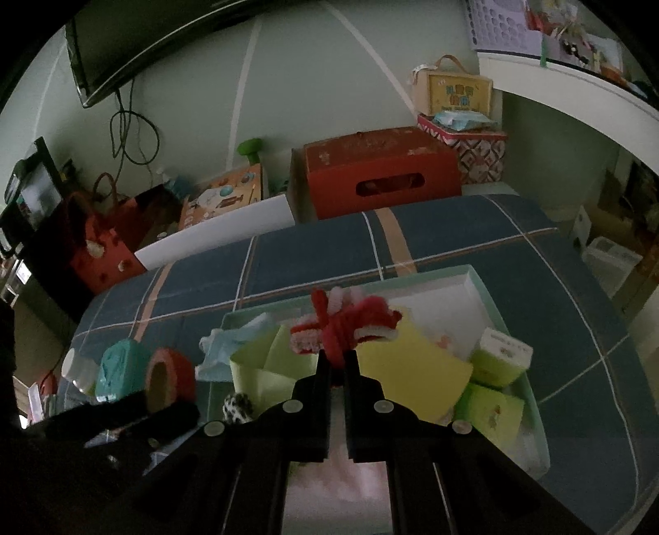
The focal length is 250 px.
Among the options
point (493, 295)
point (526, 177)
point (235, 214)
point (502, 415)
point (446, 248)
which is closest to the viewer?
point (502, 415)

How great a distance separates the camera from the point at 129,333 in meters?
0.343

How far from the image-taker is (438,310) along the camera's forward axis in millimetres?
258

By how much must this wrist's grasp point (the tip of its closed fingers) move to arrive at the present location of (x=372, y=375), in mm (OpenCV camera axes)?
(26, 22, 38)

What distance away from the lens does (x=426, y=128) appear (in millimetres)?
550

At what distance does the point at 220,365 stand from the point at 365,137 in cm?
61.5

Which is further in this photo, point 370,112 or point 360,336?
point 370,112

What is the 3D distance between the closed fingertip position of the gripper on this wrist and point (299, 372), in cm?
9.5

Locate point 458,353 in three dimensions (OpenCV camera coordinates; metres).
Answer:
(0.123, 0.062, 0.224)

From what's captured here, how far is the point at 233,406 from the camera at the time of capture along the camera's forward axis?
0.565 ft

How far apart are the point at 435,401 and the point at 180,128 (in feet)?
2.735

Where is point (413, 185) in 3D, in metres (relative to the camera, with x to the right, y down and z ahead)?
(0.169, -0.222, 0.485)

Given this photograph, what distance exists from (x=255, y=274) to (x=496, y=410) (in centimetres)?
34.6

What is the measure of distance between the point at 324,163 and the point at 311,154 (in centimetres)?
8.7

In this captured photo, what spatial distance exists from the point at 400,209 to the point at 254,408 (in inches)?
14.28

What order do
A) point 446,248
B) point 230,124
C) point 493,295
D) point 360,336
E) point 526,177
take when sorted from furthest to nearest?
point 526,177 > point 230,124 > point 446,248 > point 493,295 > point 360,336

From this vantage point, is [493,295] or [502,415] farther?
[493,295]

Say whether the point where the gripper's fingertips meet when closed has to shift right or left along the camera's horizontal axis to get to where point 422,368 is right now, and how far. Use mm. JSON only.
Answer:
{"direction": "right", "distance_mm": 59}

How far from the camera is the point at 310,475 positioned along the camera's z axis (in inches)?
6.56

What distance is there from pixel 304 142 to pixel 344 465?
73.3cm

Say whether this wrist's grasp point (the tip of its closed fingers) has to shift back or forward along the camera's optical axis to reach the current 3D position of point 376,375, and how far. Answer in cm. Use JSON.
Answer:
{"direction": "forward", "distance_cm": 3.7}

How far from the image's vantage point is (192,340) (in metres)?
0.308

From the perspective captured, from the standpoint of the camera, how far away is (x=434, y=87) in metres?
0.441

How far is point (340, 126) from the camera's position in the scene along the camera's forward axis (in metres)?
0.605

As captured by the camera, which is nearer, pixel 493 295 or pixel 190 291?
pixel 493 295

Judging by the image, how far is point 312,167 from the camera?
19.04 inches

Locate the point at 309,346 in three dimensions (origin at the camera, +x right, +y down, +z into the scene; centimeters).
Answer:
(-1.1, 2.7, 11.9)
